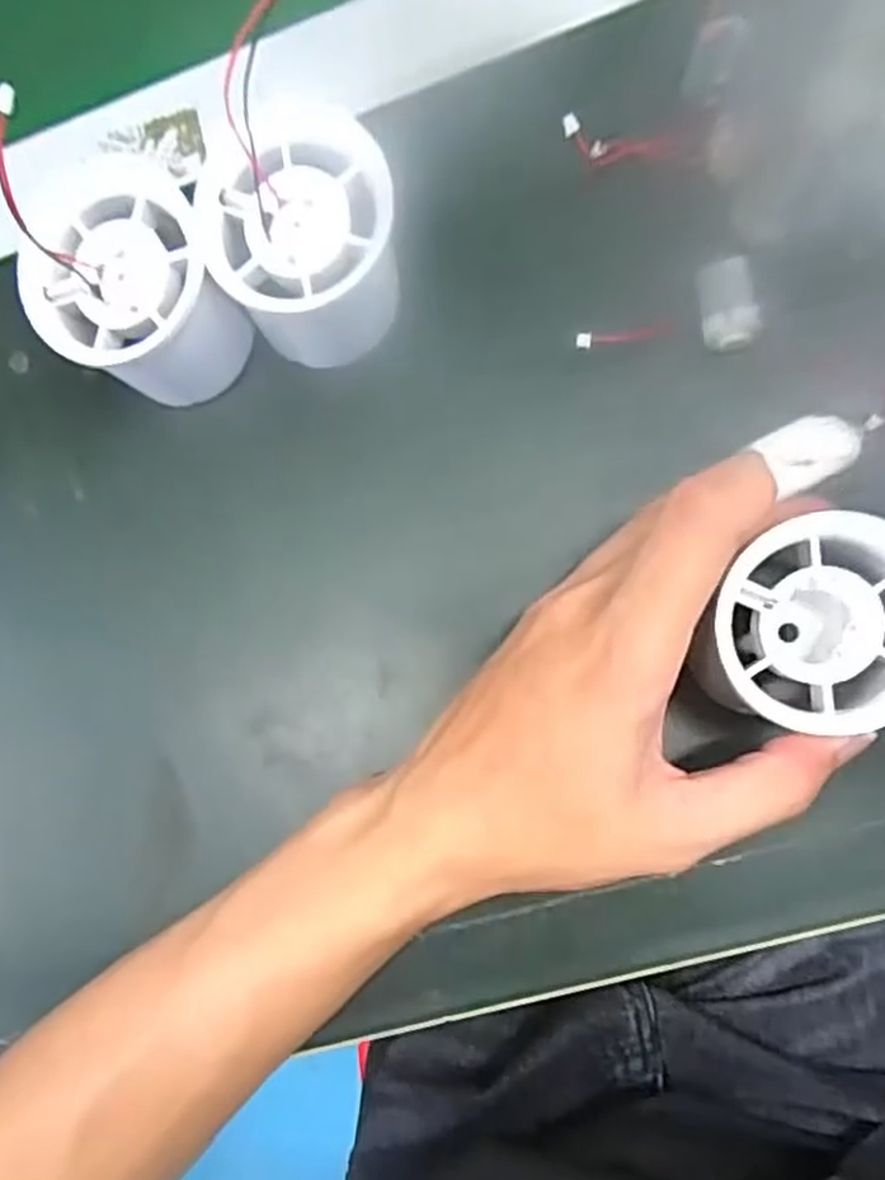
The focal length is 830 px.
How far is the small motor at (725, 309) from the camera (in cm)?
25.2
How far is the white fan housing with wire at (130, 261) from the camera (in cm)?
26.2
